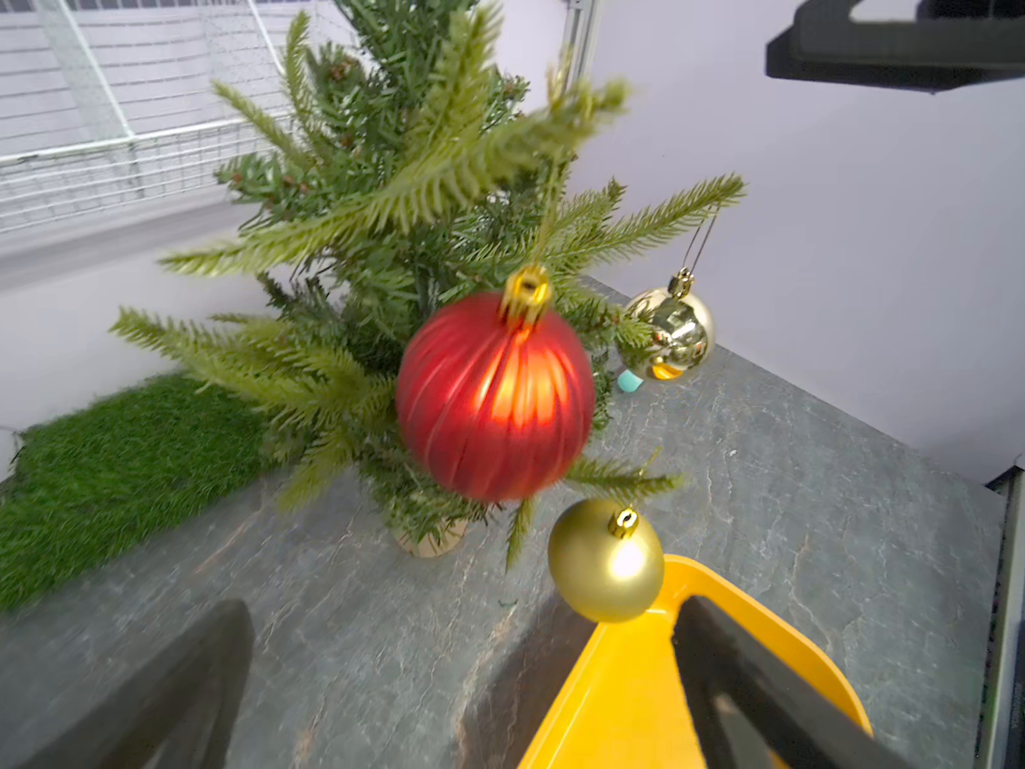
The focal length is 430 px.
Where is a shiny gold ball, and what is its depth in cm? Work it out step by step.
Pixel: (608, 559)
Opposite edges: (549, 560), (663, 560)
Apparent size = 663 − 549 = 114 px
Actual size ≈ 5.3 cm
Depth = focal length × actual size / apparent size = 430 × 5.3 / 114 = 20.0 cm
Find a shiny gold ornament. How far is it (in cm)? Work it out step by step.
Pixel: (680, 316)
Opposite edges: (643, 293), (690, 370)
Apparent size = √((690 − 643)² + (370 − 293)²) = 90 px
Actual size ≈ 5.3 cm
Depth = focal length × actual size / apparent size = 430 × 5.3 / 90 = 25.3 cm
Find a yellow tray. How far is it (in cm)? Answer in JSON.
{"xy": [616, 723], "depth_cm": 32.5}
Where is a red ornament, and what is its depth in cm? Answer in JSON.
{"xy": [496, 396], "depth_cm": 9.2}
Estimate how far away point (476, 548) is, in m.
0.42
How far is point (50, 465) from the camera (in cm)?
40.6
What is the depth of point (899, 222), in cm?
50.2
